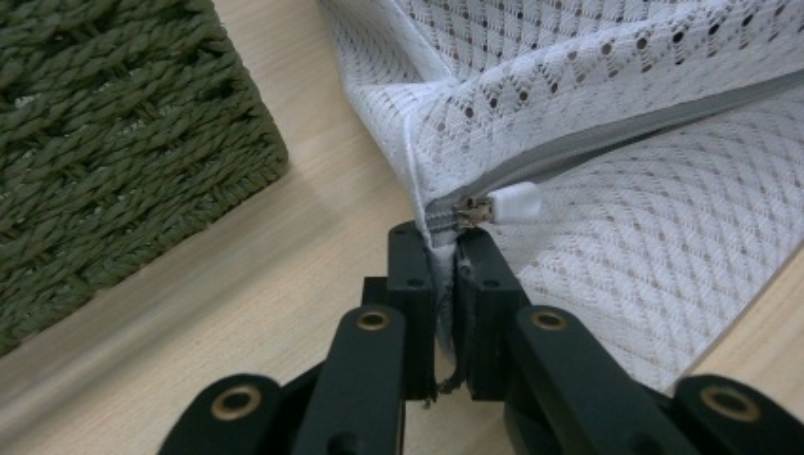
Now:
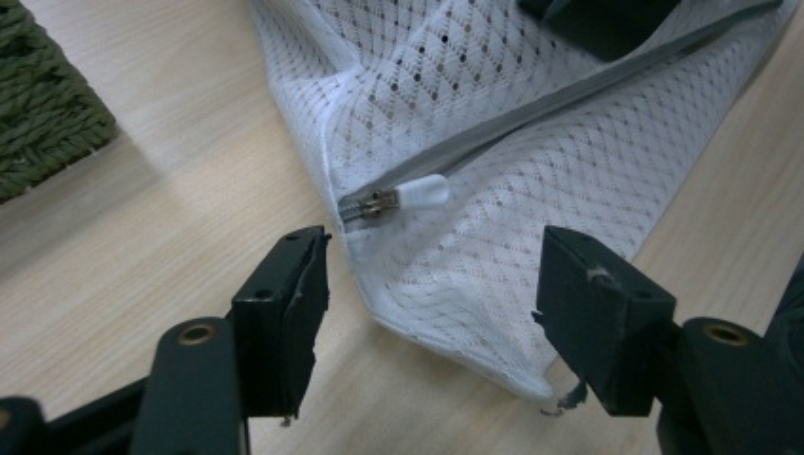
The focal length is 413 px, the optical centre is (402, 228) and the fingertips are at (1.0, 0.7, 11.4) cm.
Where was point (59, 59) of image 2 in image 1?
[255, 100]
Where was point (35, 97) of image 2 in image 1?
[228, 137]
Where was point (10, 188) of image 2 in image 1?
[195, 225]
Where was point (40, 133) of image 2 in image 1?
[227, 171]
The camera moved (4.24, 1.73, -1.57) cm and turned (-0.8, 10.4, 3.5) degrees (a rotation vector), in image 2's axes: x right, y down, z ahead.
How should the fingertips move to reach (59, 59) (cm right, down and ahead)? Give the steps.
Same point in image 1: (255, 100)
Lens distortion: small
Corrected for the turn = (255, 100) rotated by (0.8, -10.4, -3.5) degrees = (154, 94)
Disparity in x = 154 − 59 = 95 px
Pixels from centre = 154 − 402 = -248 px
Depth = (focal length × move right − pixels from centre × move ahead) ÷ disparity = (413 × 4.24 − (-248) × (-1.57)) ÷ 95 = (1751.12 − 389.36) ÷ 95 = 1361.76 ÷ 95 = 14.3 cm
Right of the camera = (x − centre x) × depth ÷ focal length = (59 − 402) × 14.3 ÷ 413 = -11.9 cm
Down from the camera = (y − centre y) × depth ÷ focal length = (59 − 228) × 14.3 ÷ 413 = -5.9 cm
Offset = (right, down, depth) − fingertips = (-11.9, -5.9, 14.3) − (1.0, 0.7, 11.4) = (-12.9, -6.6, 2.9) cm
Is that point where the fingertips would close? no
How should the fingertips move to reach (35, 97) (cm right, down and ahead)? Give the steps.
Same point in image 1: (228, 137)
Lens distortion: small
Corrected for the turn = (228, 137) rotated by (0.8, -10.4, -3.5) degrees = (124, 136)
Disparity in x = 124 − 35 = 89 px
Pixels from centre = 124 − 402 = -278 px
Depth = (focal length × move right − pixels from centre × move ahead) ÷ disparity = (413 × 4.24 − (-278) × (-1.57)) ÷ 89 = (1751.12 − 436.46) ÷ 89 = 1314.66 ÷ 89 = 14.8 cm
Right of the camera = (x − centre x) × depth ÷ focal length = (35 − 402) × 14.8 ÷ 413 = -13.2 cm
Down from the camera = (y − centre y) × depth ÷ focal length = (97 − 228) × 14.8 ÷ 413 = -4.7 cm
Offset = (right, down, depth) − fingertips = (-13.2, -4.7, 14.8) − (1.0, 0.7, 11.4) = (-14.2, -5.4, 3.4) cm
Is that point where the fingertips would close? no
